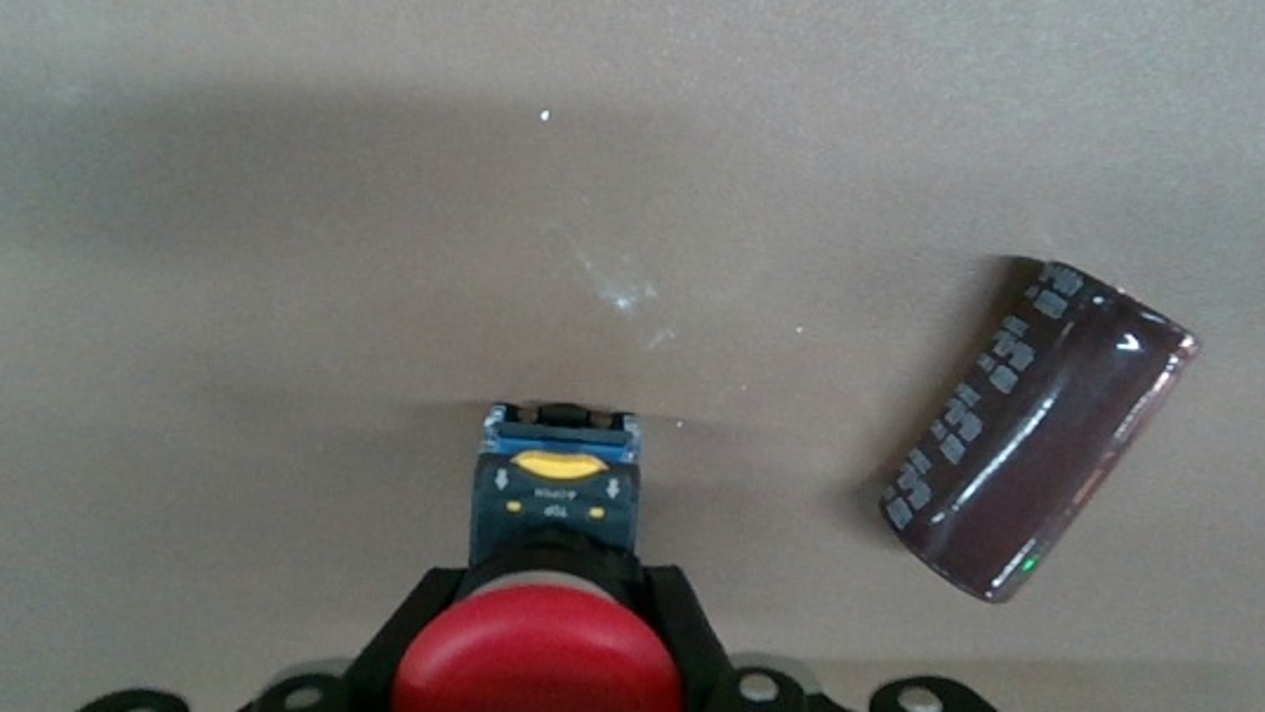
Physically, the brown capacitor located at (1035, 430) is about 6.1 cm in length.
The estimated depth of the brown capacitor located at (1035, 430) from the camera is 16.5 cm.
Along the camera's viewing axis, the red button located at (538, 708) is 11.7 cm out.
